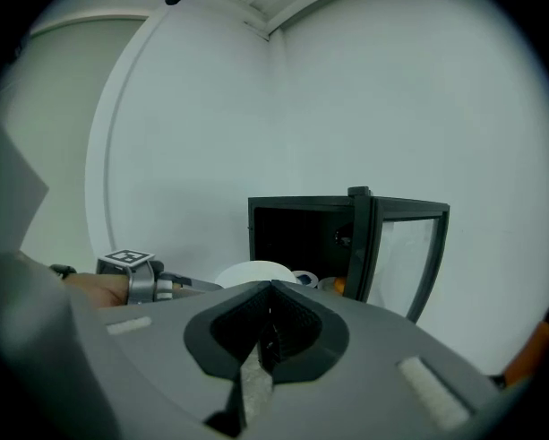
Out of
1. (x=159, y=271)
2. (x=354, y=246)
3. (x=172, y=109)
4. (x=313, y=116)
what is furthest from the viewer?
(x=313, y=116)

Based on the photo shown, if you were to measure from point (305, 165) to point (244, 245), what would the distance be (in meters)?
0.602

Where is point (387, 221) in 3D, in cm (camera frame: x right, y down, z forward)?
(19.0, 0.4, 19.0)

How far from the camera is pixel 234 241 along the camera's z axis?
75.6cm

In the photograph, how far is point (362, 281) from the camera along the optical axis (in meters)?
0.192

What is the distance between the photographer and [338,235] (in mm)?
320

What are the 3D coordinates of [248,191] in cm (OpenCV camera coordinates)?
(-15.5, -17.1, 78.7)

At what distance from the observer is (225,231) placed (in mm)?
712

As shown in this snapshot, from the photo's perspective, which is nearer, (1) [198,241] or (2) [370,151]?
(2) [370,151]

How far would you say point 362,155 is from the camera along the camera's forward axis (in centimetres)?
52.4

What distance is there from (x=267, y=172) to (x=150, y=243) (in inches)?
29.98

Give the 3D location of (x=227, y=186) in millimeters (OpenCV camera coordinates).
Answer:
(-252, -179, 697)

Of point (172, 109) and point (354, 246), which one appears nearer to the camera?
point (354, 246)

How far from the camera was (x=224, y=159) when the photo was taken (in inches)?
26.09

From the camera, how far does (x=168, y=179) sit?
0.497 meters

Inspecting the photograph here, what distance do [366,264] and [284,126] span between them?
94.1 cm

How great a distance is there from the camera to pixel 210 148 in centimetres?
60.5

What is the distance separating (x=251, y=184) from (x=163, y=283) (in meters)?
0.725

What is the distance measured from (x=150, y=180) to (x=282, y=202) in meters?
0.569

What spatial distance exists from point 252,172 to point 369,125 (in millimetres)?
670

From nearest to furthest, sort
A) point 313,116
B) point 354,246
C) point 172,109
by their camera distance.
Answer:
point 354,246, point 172,109, point 313,116

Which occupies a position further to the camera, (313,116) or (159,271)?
(313,116)

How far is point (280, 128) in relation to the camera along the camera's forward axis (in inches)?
32.66
